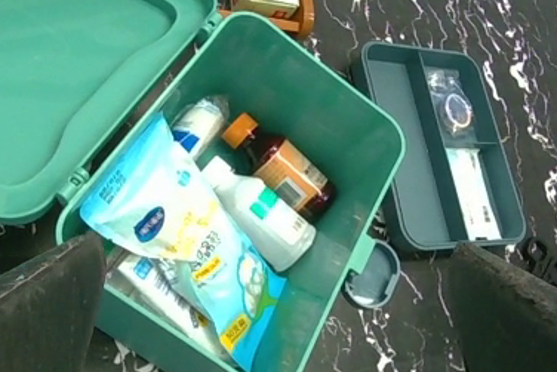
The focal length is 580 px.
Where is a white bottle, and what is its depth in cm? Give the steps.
Location: (279, 231)
Opposite edges: (208, 163), (302, 256)
Size in the image = √((302 - 208)² + (256 - 163)²) = 132 px
True size ≈ 10.0 cm
Depth = focal length · true size / size in the image = 580 · 10.0 / 132 = 43.9 cm
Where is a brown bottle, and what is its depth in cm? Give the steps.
Location: (282, 165)
Opposite edges: (234, 120), (324, 210)
Size in the image = √((324 - 234)² + (210 - 120)²) = 127 px
True size ≈ 10.3 cm
Depth = focal length · true size / size in the image = 580 · 10.3 / 127 = 47.0 cm
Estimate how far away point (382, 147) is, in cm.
43.3
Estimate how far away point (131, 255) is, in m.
0.371
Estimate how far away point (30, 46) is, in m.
0.369
